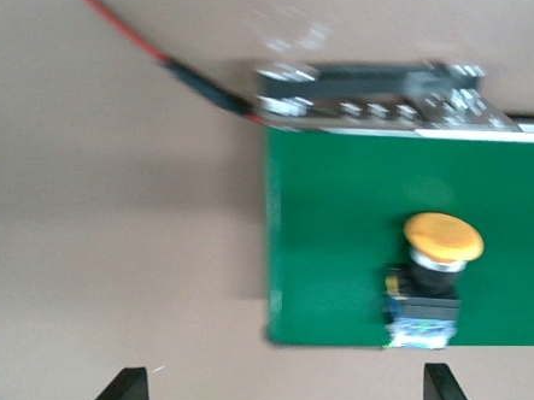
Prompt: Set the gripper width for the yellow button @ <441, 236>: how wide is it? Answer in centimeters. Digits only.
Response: 2.8

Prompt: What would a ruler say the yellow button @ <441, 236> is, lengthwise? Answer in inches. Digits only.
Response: 1.7

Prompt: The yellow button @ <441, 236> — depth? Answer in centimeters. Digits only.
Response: 25.6

